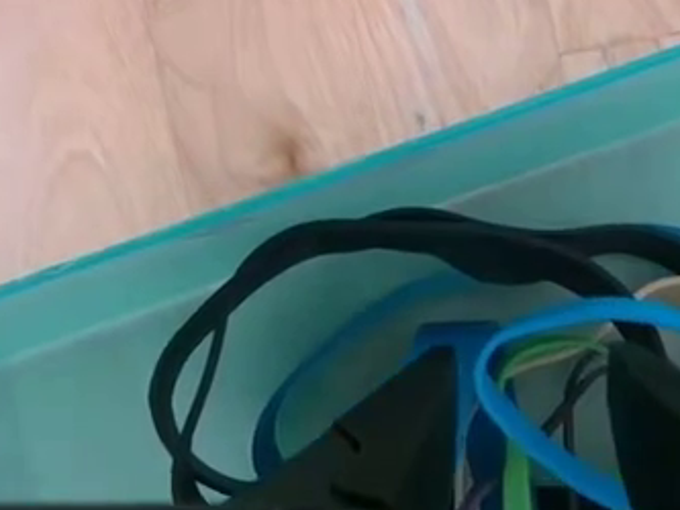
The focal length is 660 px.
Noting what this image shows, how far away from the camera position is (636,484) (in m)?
0.087

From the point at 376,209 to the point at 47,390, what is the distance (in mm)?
86

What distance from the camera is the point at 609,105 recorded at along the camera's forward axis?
0.502 ft

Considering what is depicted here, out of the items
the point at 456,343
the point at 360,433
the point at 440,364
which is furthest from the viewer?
the point at 456,343

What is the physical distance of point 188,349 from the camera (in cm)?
16.0

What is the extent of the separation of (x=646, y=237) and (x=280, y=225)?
0.282ft

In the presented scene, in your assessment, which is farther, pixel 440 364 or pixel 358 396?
pixel 358 396

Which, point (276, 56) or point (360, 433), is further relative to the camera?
point (276, 56)

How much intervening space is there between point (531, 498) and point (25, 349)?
11.9 cm

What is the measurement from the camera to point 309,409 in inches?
6.29

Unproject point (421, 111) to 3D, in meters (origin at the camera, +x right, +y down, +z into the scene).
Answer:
(0.020, -0.034, 0.158)

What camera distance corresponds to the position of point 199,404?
162 mm

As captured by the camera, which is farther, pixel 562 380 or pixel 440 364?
pixel 562 380

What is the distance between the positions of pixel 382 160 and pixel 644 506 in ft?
0.325

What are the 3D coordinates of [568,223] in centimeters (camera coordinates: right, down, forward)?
(5.5, -0.8, 15.4)

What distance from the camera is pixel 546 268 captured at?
14.2cm

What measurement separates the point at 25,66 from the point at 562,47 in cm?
12.5

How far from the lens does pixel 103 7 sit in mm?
166

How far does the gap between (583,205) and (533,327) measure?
0.039m

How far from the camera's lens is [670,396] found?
78 millimetres

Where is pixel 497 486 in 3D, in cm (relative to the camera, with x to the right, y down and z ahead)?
(3.3, 4.9, 13.6)

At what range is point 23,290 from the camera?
16.8cm

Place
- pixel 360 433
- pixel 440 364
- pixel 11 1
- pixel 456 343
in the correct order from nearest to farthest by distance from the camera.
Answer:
pixel 360 433, pixel 440 364, pixel 456 343, pixel 11 1
